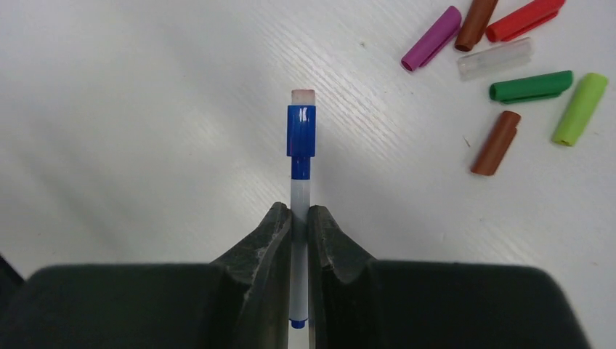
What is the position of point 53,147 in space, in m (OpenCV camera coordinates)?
(-0.187, -0.019, 0.229)

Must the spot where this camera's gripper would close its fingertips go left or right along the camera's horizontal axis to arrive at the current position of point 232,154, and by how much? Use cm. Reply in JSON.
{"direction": "left", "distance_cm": 4.8}

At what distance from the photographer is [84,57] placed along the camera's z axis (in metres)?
0.220

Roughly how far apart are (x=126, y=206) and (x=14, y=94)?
0.118 meters

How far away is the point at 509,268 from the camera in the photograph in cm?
3.3

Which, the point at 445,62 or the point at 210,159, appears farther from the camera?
the point at 210,159

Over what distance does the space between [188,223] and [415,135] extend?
6.52 inches

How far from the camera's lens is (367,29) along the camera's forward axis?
19.7cm

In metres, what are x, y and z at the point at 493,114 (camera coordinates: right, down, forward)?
(0.117, -0.036, 0.193)

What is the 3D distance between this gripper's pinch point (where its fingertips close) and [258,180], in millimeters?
71

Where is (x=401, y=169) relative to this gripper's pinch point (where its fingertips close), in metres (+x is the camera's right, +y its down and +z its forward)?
(0.064, -0.020, 0.052)

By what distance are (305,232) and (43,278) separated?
0.109 metres

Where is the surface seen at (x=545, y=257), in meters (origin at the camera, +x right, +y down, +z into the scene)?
(0.152, 0.053, 0.195)

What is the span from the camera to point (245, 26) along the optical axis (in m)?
0.206

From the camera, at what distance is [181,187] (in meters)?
0.220

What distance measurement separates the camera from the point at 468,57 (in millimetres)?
186

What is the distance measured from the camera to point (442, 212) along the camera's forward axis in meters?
0.201

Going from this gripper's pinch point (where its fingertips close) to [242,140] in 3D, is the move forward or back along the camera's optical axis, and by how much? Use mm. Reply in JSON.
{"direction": "forward", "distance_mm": 63}

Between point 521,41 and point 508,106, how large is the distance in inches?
1.48

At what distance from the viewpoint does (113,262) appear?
23.1cm

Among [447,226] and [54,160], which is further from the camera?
[54,160]

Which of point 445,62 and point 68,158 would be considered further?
point 68,158

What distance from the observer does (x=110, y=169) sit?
0.225 metres

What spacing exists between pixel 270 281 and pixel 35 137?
25.7 cm

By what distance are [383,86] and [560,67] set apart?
0.345 ft
